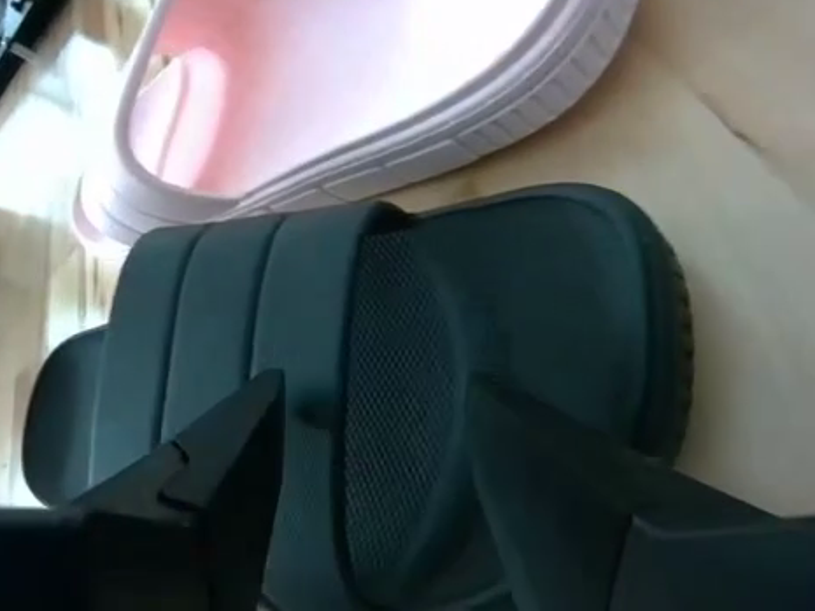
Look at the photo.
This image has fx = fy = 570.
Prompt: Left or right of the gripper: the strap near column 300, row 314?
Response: left

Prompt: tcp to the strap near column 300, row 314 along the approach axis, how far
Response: about 1.3 cm

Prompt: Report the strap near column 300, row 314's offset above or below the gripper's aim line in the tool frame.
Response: 1.3 cm up

